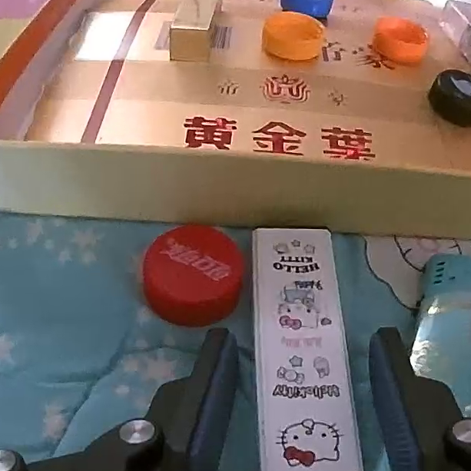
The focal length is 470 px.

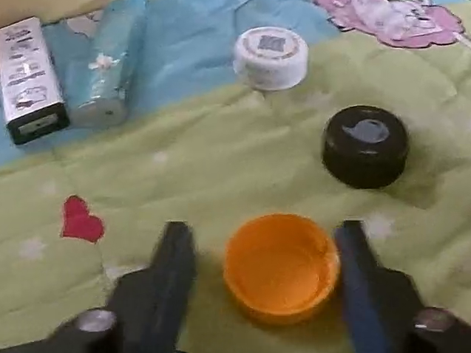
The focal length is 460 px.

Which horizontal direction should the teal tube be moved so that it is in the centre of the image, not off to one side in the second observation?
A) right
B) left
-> A
